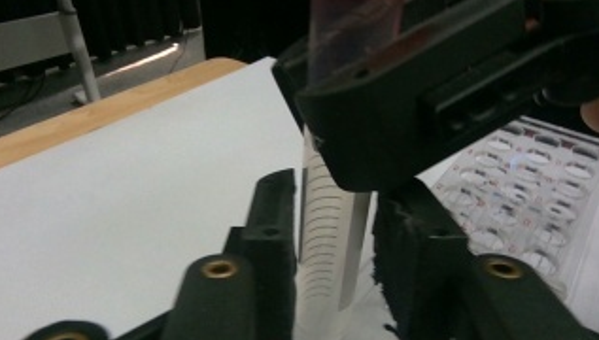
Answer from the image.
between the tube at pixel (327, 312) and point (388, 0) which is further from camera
the tube at pixel (327, 312)

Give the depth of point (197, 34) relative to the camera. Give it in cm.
255.3 centimetres

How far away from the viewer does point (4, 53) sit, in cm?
149.4 centimetres

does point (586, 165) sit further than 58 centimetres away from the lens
nope

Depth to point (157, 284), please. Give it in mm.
258 millimetres

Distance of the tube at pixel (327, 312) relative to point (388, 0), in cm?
8.5 centimetres

